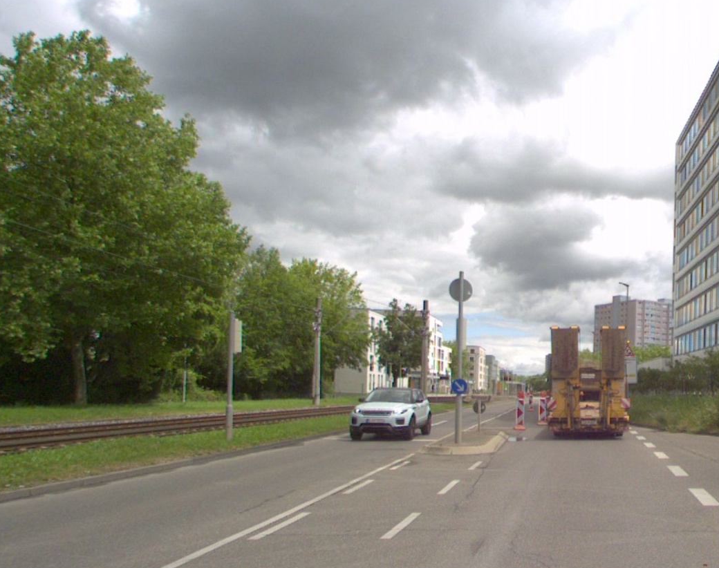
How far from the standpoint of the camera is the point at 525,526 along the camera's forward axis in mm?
7085

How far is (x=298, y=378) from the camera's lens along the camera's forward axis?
3327 inches

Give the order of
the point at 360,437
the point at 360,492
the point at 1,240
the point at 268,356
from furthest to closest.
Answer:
the point at 268,356 → the point at 1,240 → the point at 360,437 → the point at 360,492

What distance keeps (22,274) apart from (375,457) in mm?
23151

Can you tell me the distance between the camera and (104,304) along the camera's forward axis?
35.8m

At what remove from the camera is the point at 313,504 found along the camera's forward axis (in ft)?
30.2

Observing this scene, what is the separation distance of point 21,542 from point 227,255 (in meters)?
34.3

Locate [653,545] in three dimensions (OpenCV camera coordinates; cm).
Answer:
(277, 247, 576)

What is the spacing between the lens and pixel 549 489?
966 cm

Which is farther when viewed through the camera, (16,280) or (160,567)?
(16,280)

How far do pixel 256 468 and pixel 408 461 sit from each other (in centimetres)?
295

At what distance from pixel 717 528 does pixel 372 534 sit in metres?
3.72

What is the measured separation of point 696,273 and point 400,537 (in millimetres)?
65255

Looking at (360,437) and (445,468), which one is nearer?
(445,468)

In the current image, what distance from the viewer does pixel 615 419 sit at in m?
18.6

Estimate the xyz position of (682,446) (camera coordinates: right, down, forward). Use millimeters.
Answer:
(8508, 4167, 16157)

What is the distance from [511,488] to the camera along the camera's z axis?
9925 mm

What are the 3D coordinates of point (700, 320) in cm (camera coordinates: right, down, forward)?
(3303, 294, 6015)

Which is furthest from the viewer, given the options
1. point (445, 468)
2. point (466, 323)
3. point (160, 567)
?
point (466, 323)

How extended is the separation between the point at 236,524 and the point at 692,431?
59.0ft

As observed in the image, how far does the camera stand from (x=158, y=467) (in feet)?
45.5

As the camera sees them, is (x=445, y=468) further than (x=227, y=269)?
No

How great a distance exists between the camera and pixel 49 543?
765 centimetres
